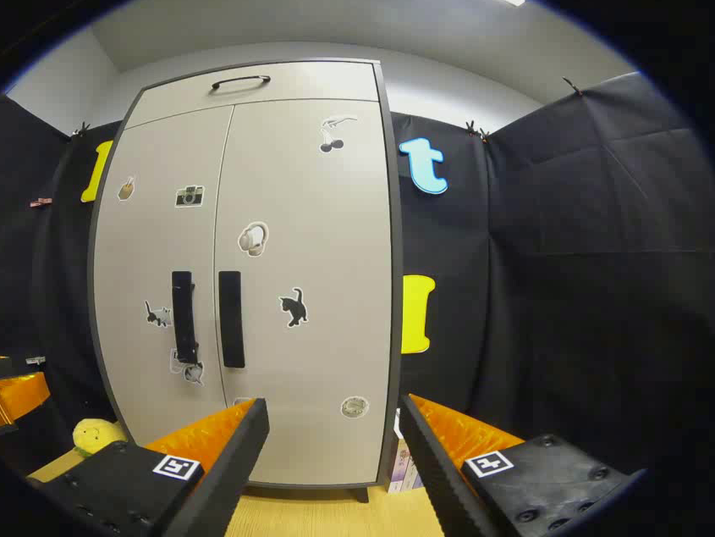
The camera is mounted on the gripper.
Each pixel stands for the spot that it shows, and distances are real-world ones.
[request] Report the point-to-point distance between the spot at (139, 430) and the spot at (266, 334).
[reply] about 16.8 inches
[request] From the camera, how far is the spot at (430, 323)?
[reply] about 39.8 inches
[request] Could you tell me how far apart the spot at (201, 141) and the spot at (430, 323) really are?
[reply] about 38.7 inches
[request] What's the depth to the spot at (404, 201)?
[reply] about 39.4 inches
